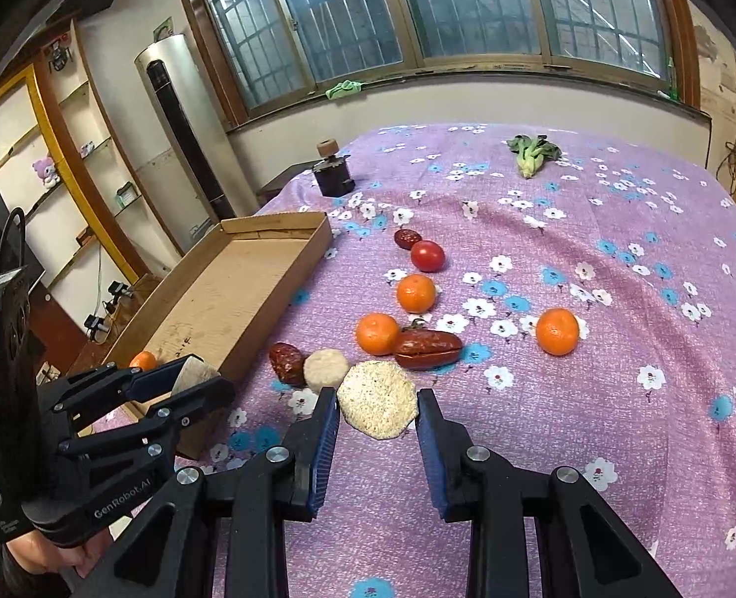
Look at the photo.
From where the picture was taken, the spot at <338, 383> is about 19.3 centimetres away.
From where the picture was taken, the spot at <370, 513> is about 14.8 centimetres away.
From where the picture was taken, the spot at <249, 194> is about 194.0 centimetres away.
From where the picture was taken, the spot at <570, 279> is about 22.6 centimetres away.
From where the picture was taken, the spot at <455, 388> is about 19.5 centimetres away.
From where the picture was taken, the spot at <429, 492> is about 14.9 centimetres away.
